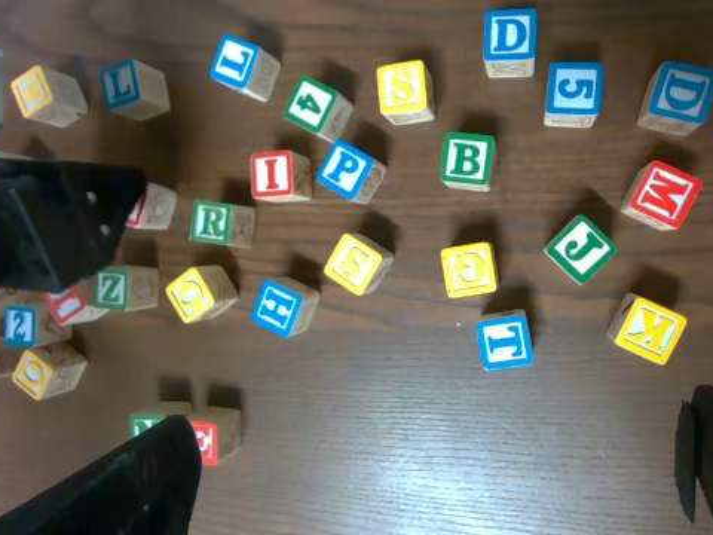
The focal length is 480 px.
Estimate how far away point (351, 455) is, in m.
0.34
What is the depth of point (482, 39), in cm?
31.5
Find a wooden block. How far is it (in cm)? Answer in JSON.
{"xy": [131, 80], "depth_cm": 33.7}
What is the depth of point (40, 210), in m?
0.25
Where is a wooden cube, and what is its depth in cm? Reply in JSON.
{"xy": [46, 89], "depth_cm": 35.1}
